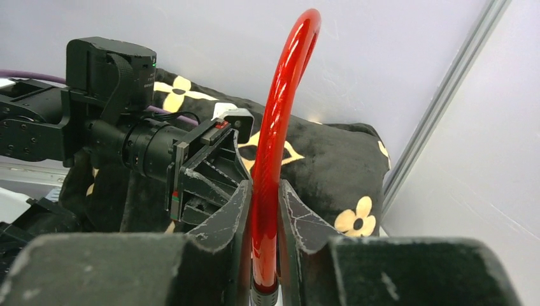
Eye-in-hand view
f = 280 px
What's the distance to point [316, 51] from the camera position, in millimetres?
approximately 614 millimetres
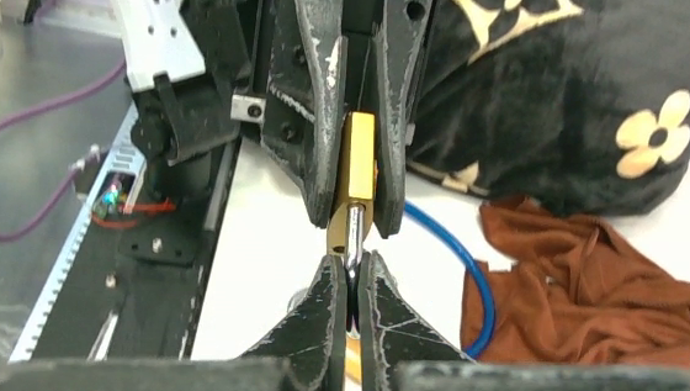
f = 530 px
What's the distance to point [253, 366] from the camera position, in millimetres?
approximately 34 millimetres
